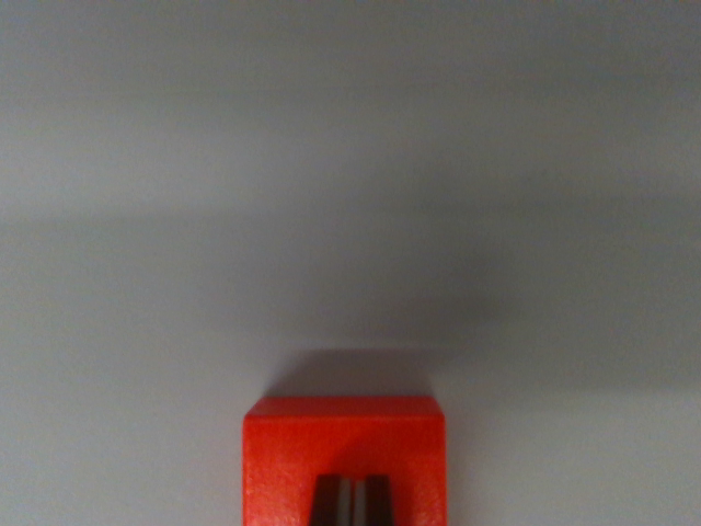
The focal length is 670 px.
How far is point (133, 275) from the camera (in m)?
0.165
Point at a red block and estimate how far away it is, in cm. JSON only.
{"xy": [298, 438], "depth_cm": 14.4}
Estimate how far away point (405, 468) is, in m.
0.144
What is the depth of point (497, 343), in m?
0.164
